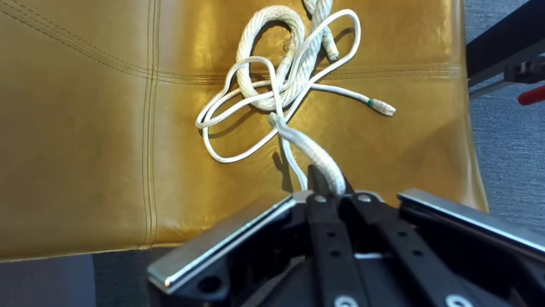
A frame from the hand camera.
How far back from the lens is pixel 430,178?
The depth is 0.380 m.
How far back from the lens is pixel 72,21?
The depth is 0.289 m.
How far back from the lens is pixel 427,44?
The depth is 0.403 m.
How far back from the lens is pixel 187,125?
The depth is 0.398 m.
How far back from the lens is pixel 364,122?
The depth is 0.394 m.
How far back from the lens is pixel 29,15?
The depth is 0.248 m.
